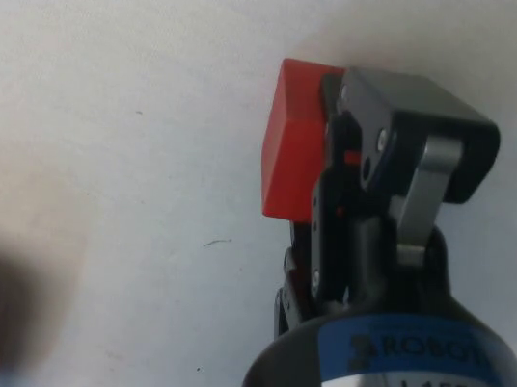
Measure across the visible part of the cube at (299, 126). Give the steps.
True size ≈ 6.7 cm
Edges: (279, 218), (313, 63)
Size in pixels = √((313 - 279)² + (218 - 63)²) = 159 px
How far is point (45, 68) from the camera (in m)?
0.256
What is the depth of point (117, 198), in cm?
30.6
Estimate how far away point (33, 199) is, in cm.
30.6
